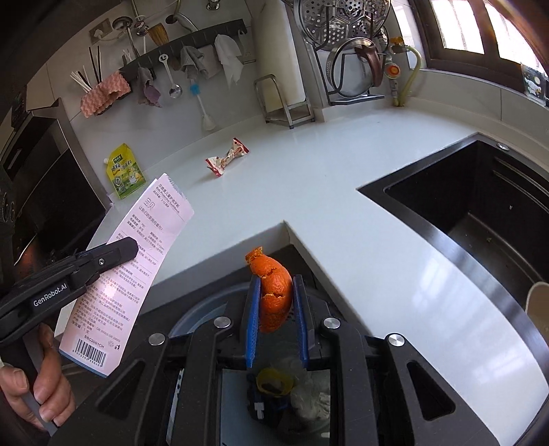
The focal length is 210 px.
Camera distance of point (170, 215) (mm)? Format: JSON
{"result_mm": 182}

Compare the depth of point (128, 104) and point (403, 120); which is closer to the camera? Format: JSON
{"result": "point (403, 120)"}

So how far is point (440, 301) from point (170, 215) (mm)? Format: JSON
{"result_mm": 239}

In terms of depth, which comes first from the camera: point (146, 106) or point (287, 301)? Format: JSON
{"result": "point (287, 301)"}

For point (440, 301) and point (358, 70), whose distance to the camera is larger? Format: JSON
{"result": "point (358, 70)"}

